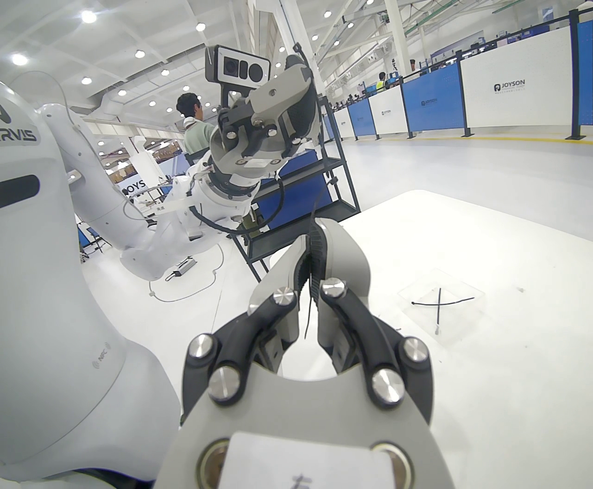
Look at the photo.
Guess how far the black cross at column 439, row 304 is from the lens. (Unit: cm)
Roughly 37.8 centimetres

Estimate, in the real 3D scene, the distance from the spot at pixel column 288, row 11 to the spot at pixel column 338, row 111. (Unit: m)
Roughly 2.557 metres

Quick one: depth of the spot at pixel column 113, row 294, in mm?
Roughly 2959 millimetres

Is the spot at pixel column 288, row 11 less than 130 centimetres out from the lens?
No

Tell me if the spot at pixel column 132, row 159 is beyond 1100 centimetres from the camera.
No

